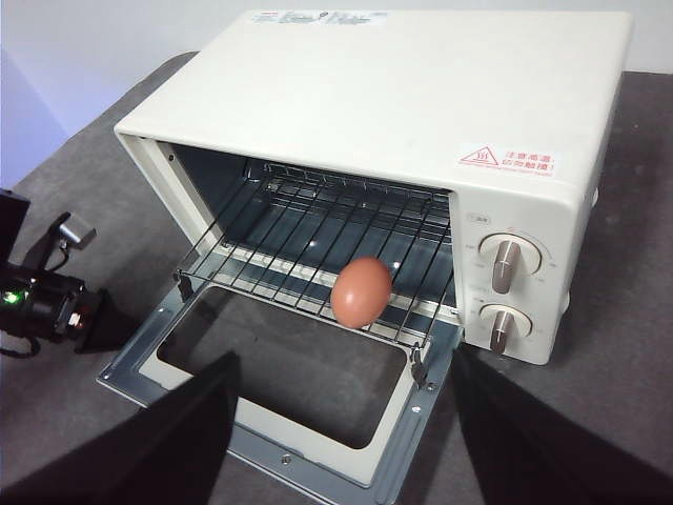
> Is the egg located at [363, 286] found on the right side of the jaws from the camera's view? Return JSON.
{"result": true}
